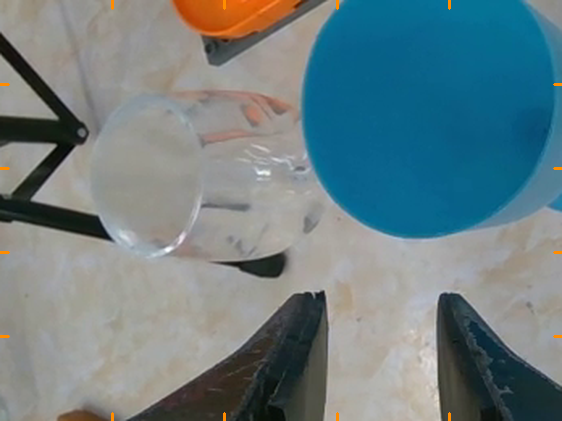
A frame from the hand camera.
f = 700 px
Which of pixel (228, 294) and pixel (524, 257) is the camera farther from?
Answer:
Pixel (228, 294).
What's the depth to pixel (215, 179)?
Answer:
~24.7 centimeters.
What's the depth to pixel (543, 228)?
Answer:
~34.0 centimeters.
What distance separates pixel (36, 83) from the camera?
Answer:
~51.1 centimeters.
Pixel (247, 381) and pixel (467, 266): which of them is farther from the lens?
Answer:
Pixel (467, 266).
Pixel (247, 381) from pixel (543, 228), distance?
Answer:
~28.1 centimeters.
